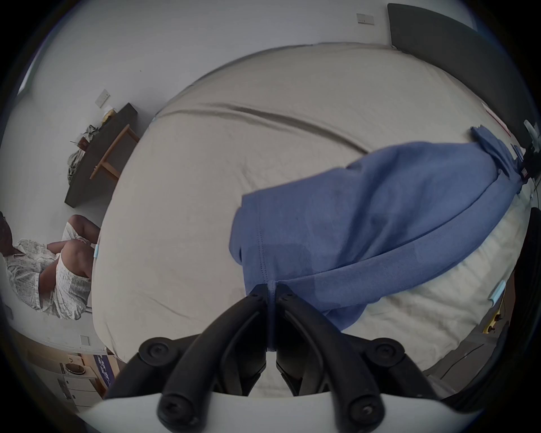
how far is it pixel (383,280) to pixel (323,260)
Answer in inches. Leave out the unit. 2.2
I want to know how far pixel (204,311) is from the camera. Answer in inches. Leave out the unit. 6.1
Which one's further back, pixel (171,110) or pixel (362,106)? pixel (171,110)
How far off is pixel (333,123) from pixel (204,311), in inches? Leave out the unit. 12.6
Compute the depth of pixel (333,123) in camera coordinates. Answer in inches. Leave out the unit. 8.5
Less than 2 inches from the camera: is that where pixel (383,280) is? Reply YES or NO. NO
